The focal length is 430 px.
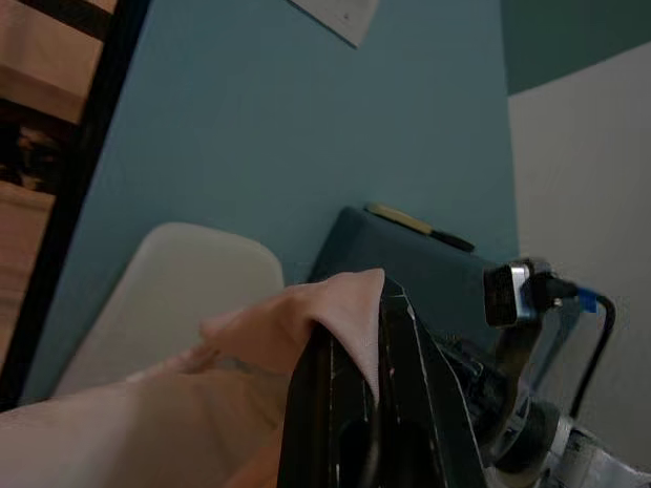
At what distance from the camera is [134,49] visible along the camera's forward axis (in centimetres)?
62.9

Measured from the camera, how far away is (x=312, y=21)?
0.699m

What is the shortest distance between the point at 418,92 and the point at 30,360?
0.824 metres

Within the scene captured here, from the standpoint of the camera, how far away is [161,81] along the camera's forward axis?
2.153 feet

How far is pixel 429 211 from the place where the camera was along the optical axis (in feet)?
3.001

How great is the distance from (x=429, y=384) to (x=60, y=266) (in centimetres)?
76.1

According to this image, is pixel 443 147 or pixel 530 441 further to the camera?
pixel 443 147

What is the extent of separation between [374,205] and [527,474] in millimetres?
654

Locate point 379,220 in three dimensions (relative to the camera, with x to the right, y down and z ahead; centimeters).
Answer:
(10.3, -4.4, 81.8)

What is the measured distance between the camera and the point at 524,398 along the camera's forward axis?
0.232 meters

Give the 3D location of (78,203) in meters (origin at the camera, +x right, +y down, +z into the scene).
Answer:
(-0.388, -0.064, 0.672)

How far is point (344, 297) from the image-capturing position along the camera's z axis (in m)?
0.086

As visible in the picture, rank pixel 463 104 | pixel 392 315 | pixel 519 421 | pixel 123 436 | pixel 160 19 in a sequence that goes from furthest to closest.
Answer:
pixel 463 104 → pixel 160 19 → pixel 519 421 → pixel 123 436 → pixel 392 315

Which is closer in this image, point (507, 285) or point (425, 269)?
point (507, 285)

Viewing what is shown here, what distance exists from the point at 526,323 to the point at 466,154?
0.720 meters

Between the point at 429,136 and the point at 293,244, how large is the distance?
1.147ft

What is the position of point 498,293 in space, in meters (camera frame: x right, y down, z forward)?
(0.105, 0.030, 0.259)

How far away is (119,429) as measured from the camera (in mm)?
143

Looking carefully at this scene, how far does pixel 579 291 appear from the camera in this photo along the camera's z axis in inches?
9.62

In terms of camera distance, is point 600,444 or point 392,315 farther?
point 600,444

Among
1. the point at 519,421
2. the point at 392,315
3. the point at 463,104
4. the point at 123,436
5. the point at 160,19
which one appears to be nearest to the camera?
the point at 392,315

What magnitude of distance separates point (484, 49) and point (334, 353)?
0.922 m

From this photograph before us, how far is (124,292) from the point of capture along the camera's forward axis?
0.653m
